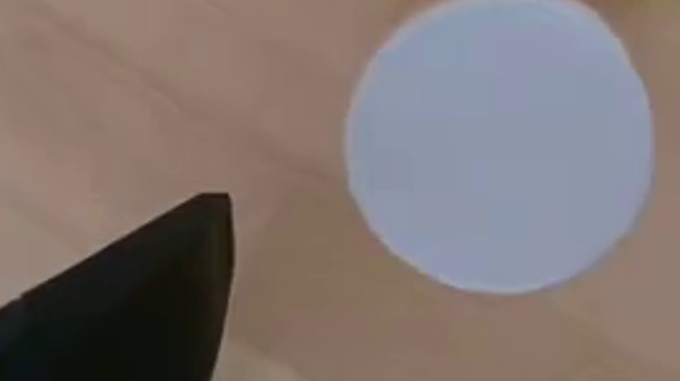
Question: What's the distance to the round white cap at (503,141) from the camera position, in inches?
Answer: 4.5 inches.

Question: I want to know how far the spot at pixel (279,367) is from the camera. Answer in inches.
Answer: 8.1 inches.

Question: Using depth, how far is the round white cap at (503,141) from the spot at pixel (279,367), in inches?
Answer: 4.3 inches.

Question: How far is it from the spot at pixel (56,33) over to the spot at pixel (84,53), in inches?
Answer: 0.3 inches.

Question: From this vantage point, how far off is the spot at pixel (457,309), in inches?
Answer: 7.7 inches.

Question: What's the 3D distance the spot at pixel (224,81) to the spot at pixel (294,221), in inches?
Answer: 1.4 inches.

